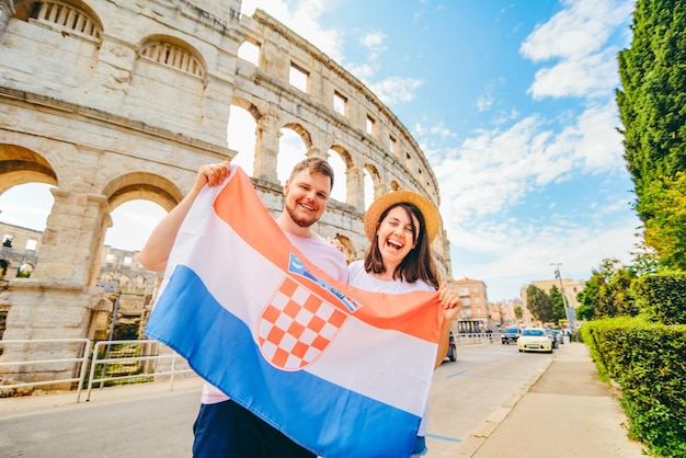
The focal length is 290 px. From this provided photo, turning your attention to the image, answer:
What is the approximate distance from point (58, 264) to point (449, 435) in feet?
31.7

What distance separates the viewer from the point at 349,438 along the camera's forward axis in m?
1.52

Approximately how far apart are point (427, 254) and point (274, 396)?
1.42 m

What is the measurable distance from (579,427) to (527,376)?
5.82 m

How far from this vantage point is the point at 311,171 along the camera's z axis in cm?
211

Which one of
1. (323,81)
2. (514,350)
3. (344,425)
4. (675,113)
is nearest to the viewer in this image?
(344,425)

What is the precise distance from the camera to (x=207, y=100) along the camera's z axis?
10.7 meters

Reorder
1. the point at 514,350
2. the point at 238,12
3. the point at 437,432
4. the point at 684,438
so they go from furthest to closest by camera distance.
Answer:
the point at 514,350 → the point at 238,12 → the point at 437,432 → the point at 684,438

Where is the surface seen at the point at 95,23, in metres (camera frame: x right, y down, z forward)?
(-8.22, -6.84, 9.66)

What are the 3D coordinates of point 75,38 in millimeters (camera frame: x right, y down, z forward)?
(-8488, -6023, 9203)

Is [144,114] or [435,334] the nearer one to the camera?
[435,334]

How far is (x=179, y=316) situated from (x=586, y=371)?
12023 mm

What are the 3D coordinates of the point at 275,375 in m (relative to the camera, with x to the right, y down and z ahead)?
(-0.37, 0.80, 1.60)

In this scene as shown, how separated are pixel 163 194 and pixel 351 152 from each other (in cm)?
950

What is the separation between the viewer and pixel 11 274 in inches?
954

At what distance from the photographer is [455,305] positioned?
199 cm

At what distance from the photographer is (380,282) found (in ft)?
7.02

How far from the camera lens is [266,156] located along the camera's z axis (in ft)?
40.9

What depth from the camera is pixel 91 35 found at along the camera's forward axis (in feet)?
31.2

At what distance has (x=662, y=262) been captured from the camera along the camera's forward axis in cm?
770

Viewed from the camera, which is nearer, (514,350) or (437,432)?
(437,432)

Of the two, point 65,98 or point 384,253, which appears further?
point 65,98

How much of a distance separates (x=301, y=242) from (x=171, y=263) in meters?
0.80
